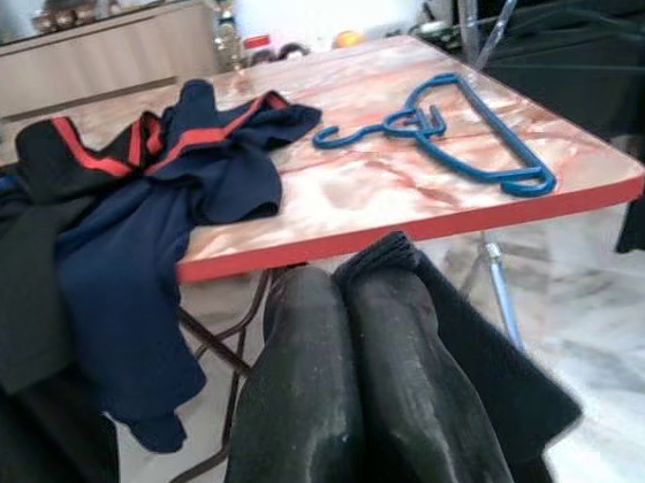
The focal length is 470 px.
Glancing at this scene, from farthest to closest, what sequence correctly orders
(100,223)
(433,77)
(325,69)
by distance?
1. (325,69)
2. (433,77)
3. (100,223)

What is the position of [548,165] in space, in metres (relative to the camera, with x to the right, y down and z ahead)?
(0.171, -0.058, 0.359)

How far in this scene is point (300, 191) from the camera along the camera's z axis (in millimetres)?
408

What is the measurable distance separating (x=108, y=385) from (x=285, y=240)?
18.0 cm

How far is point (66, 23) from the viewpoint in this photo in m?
1.19

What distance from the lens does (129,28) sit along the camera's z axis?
1169 millimetres

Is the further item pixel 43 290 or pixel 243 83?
pixel 243 83

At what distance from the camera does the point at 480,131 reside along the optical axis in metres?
0.44

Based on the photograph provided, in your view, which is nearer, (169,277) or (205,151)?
(169,277)

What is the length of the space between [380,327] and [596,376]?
3.831 feet

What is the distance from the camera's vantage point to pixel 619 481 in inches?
33.32

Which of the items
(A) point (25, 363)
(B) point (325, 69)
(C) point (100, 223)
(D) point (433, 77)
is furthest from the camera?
(B) point (325, 69)

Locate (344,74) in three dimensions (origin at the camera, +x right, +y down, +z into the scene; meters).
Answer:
(0.037, -0.282, 0.793)

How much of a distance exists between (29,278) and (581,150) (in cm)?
43.1

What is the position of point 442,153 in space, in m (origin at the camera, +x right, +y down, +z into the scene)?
(0.100, -0.073, 0.394)

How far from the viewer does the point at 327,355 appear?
2.56 inches

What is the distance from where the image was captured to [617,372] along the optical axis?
1.03 meters

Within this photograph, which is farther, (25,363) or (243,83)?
(243,83)

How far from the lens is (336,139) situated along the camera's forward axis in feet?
1.58

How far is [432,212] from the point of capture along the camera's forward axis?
0.33 m

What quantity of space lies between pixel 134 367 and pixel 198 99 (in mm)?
265

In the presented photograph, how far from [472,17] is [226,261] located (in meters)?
0.66

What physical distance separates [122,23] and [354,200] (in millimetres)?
1081
